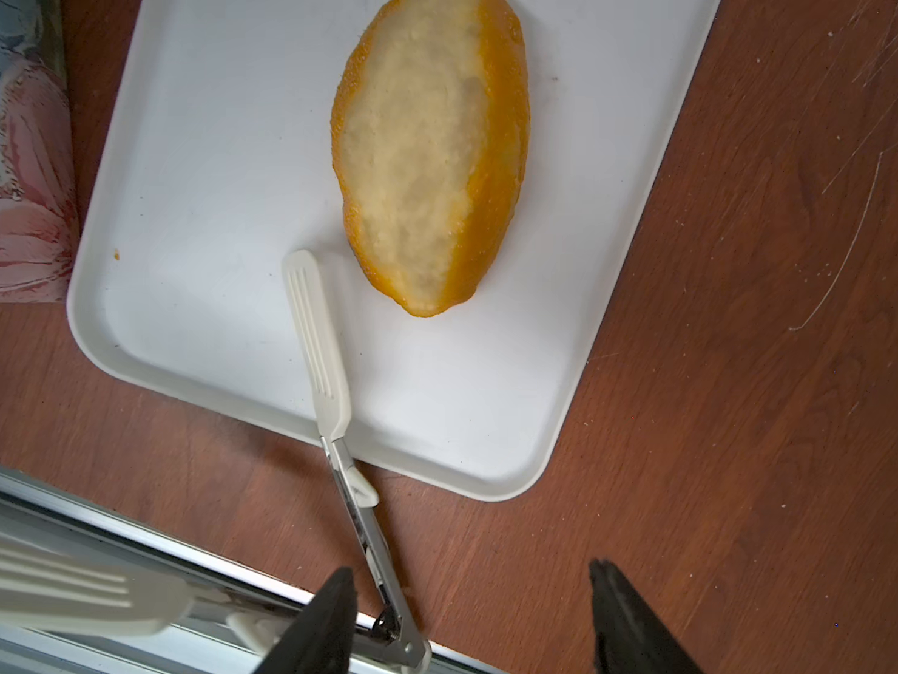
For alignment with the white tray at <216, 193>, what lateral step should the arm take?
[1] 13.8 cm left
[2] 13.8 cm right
[1]
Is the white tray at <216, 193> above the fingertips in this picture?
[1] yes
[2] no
[1]
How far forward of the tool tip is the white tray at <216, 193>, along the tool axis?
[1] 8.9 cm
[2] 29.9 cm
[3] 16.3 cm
[3]
